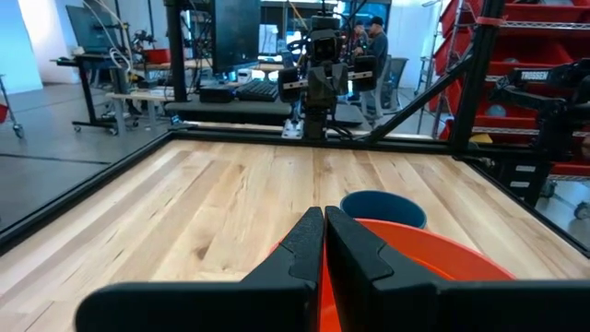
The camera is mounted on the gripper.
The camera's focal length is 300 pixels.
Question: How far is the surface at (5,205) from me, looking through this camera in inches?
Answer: 85.8 in.

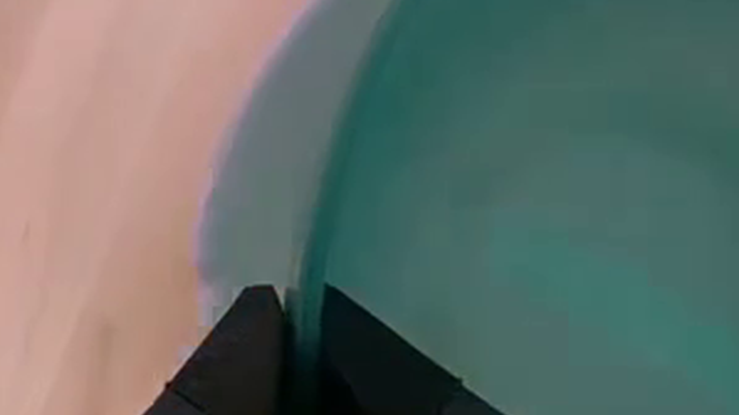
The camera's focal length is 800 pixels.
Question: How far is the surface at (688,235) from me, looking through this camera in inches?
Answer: 5.9 in.

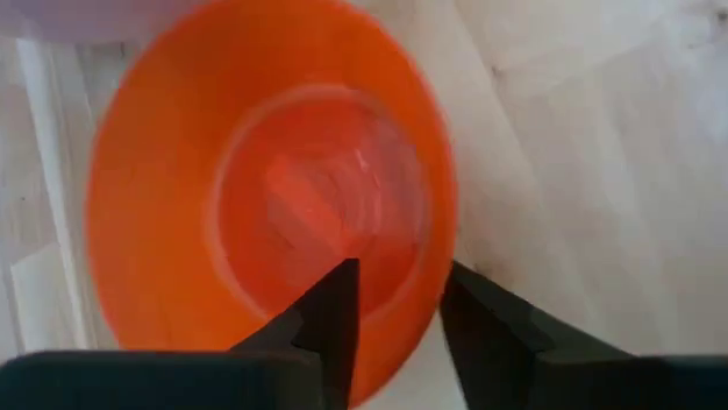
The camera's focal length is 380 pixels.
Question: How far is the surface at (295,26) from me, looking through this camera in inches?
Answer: 4.5 in.

